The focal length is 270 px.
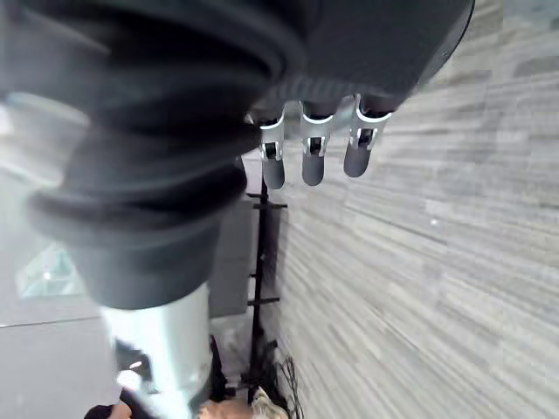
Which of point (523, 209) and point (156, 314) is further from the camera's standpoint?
point (523, 209)

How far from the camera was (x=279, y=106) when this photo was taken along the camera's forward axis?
3.69 inches

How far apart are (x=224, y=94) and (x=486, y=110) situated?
79.9 cm

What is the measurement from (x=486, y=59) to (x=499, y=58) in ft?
0.107

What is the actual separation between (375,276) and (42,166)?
1103 millimetres

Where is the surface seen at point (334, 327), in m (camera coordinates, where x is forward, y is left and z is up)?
(1.351, -0.335, -0.512)

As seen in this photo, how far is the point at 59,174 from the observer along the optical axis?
71 mm

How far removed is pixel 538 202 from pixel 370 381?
2.817 ft

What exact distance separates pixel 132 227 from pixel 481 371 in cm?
87.2

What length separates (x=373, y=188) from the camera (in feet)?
3.434

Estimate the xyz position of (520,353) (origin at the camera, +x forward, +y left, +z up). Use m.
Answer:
(0.566, -0.525, -0.271)

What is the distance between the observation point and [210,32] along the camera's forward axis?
57mm

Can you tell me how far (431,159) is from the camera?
2.590 feet

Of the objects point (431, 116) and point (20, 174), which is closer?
point (20, 174)

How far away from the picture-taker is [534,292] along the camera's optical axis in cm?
54.2

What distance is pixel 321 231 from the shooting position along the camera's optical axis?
1.491m

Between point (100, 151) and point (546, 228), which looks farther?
point (546, 228)

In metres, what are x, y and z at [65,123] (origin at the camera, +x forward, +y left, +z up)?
(0.064, 0.047, 0.023)

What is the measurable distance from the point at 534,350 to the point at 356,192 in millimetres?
745

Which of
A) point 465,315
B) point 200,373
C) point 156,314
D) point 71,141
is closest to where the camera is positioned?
point 71,141

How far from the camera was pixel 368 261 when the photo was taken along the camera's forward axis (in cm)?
108.4

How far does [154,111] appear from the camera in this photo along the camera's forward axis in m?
0.067

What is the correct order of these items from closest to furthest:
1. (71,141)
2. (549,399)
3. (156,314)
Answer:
(71,141) → (156,314) → (549,399)
